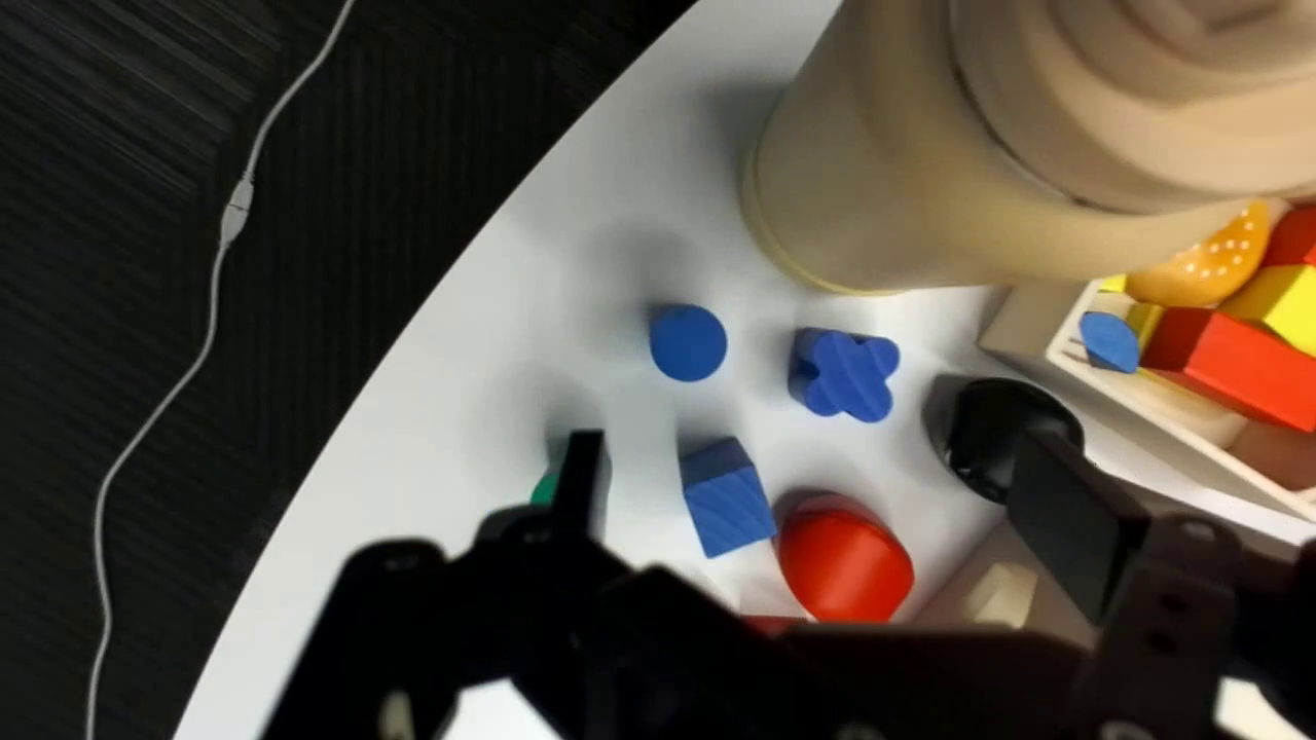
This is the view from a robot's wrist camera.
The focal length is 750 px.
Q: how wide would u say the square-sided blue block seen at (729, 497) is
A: approximately 2.9 cm
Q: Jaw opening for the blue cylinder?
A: approximately 2.9 cm
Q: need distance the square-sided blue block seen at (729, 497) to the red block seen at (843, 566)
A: approximately 6.0 cm
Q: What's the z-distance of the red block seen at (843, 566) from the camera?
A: approximately 30.8 cm
